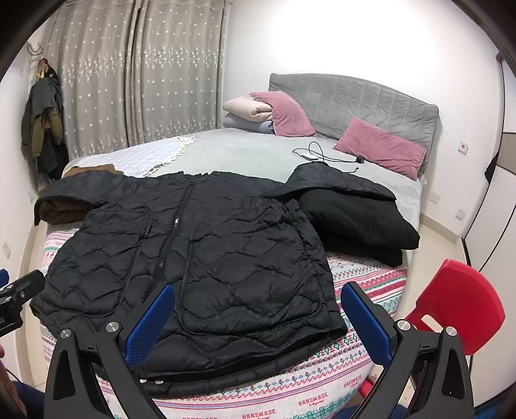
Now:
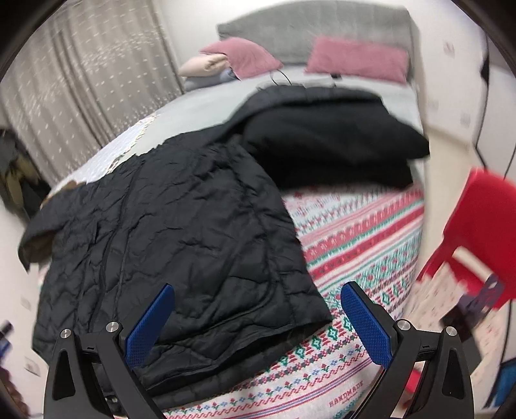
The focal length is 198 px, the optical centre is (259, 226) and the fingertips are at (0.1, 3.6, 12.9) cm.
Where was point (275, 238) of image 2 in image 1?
[323, 279]
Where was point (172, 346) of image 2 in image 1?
[241, 337]
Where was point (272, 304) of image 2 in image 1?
[321, 315]
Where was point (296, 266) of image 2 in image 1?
[333, 296]
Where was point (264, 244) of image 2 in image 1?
[316, 281]
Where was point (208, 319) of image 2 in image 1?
[279, 319]
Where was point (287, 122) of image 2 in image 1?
[335, 205]
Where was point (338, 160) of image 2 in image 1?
[360, 240]
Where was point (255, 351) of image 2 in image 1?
[304, 344]
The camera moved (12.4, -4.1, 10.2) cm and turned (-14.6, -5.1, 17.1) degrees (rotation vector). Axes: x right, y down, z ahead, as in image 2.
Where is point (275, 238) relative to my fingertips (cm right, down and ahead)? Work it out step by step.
Match in image 1: (323, 279)
Lens distortion: too large to triangulate
Estimated depth: about 20.0 cm
Right of the camera = (x - centre x) * depth / focal length = (275 - 259) * 20.0 / 198 = 1.6 cm
Down from the camera = (y - centre y) * depth / focal length = (238 - 226) * 20.0 / 198 = 1.2 cm
Offset = (right, down, depth) - fingertips = (1.6, 1.2, 20.0) - (0.1, 3.6, 12.9) = (1.5, -2.4, 7.1) cm
Between the fingers? no
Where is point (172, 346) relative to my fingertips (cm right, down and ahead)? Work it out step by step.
Match in image 1: (241, 337)
Lens distortion: too large to triangulate
Estimated depth: about 16.6 cm
Right of the camera: about -9.2 cm
Down from the camera: about 12.6 cm
Offset = (right, down, depth) - fingertips = (-9.2, 12.6, 16.6) - (0.1, 3.6, 12.9) = (-9.3, 9.0, 3.7) cm
Between the fingers? no
